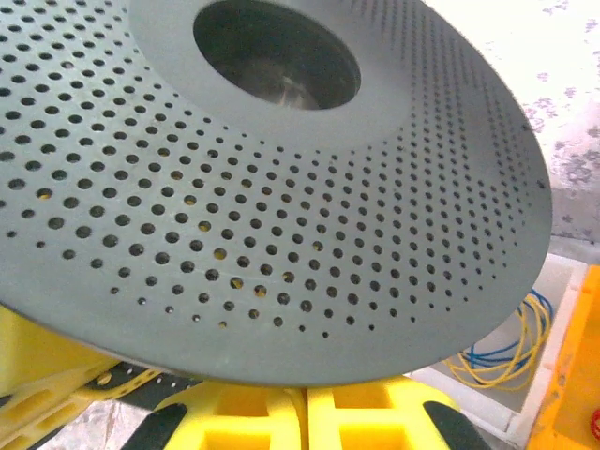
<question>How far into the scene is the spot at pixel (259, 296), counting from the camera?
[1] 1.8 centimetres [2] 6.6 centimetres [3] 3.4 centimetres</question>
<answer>2</answer>
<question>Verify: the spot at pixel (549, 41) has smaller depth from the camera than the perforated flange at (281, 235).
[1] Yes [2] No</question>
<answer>2</answer>
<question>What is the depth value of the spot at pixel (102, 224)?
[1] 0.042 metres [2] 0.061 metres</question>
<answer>2</answer>
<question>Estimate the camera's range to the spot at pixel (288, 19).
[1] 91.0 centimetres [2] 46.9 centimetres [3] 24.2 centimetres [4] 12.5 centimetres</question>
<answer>4</answer>
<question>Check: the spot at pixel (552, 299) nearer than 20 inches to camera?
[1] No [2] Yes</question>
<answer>2</answer>
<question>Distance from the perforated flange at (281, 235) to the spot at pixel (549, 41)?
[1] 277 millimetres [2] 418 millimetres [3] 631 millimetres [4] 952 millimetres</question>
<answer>2</answer>
